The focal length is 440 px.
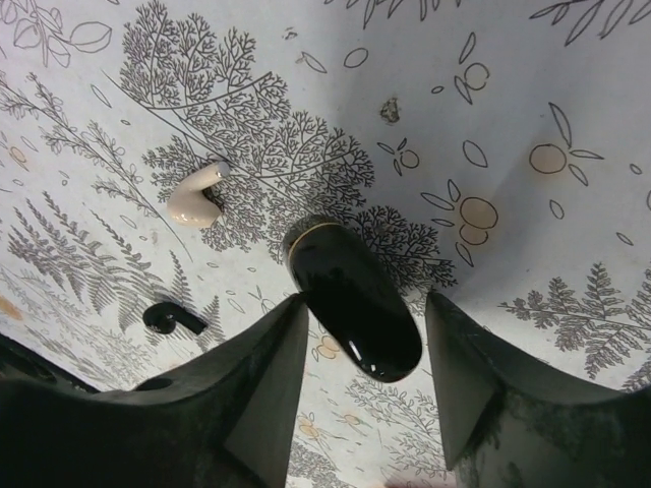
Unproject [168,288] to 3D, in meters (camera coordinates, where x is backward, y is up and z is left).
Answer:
(-0.224, -0.022, 0.076)

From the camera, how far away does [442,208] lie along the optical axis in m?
0.124

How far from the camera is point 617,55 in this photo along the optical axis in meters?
0.083

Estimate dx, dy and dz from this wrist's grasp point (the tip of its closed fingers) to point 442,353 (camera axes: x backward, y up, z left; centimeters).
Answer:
(3.3, -0.9, -1.7)

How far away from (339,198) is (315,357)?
0.302 ft

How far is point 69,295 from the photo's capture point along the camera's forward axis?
0.930ft

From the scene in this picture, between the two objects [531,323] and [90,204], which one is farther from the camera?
[90,204]

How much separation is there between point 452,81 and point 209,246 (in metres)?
0.122

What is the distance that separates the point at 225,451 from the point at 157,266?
0.533 ft

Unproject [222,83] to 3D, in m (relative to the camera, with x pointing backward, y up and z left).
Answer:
(-0.134, 0.047, 0.030)

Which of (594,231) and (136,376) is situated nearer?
(594,231)

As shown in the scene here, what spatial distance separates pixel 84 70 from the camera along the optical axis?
15.8cm

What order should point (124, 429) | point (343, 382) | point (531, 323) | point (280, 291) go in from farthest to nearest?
1. point (343, 382)
2. point (280, 291)
3. point (531, 323)
4. point (124, 429)

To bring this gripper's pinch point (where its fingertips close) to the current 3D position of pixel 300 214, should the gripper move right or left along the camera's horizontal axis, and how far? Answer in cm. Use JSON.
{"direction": "left", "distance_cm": 2.2}

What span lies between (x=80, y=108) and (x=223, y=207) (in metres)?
0.063

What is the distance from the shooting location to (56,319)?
1.054ft

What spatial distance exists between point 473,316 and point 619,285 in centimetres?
4.6

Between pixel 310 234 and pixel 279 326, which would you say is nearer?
pixel 279 326

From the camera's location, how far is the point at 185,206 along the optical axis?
16.0 cm

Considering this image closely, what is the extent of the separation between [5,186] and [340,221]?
0.612 ft

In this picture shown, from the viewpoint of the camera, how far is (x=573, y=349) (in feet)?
0.435

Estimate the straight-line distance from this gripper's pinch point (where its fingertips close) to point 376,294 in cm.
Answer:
1.5

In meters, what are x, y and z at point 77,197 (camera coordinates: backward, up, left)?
(-0.210, 0.021, 0.111)

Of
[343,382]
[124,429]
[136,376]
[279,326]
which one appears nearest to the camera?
[124,429]

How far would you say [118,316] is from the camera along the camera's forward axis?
27.1 cm

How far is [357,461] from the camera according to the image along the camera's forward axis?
0.250 meters

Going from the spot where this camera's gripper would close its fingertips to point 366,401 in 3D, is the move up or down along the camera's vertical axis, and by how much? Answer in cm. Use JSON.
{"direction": "down", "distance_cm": 5.5}
